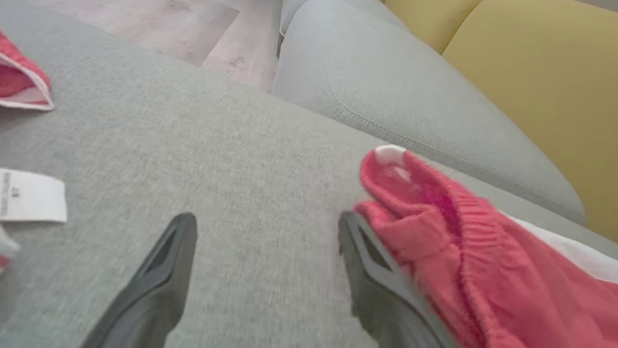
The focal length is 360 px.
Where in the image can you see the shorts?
[530, 326]

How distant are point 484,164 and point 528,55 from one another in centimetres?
66.9

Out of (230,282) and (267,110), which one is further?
(267,110)

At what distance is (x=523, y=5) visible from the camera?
123.4 cm

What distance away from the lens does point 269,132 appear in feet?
0.899

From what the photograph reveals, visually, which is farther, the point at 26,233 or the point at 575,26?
the point at 575,26

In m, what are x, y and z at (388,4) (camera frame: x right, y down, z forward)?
(0.515, -1.114, 2.500)

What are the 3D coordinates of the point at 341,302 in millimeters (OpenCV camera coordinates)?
(15, 60, 168)

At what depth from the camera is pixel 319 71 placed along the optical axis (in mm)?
683

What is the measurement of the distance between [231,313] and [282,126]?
18.3 centimetres

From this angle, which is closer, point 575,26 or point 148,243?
point 148,243

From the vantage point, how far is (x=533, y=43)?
1102mm

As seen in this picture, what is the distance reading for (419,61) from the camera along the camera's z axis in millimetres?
956

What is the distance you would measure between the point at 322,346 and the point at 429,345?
0.294ft

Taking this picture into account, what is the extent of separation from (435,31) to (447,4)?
135 mm

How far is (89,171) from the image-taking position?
16.2cm

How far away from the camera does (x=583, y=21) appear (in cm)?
98.5

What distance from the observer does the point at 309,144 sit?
0.942 ft
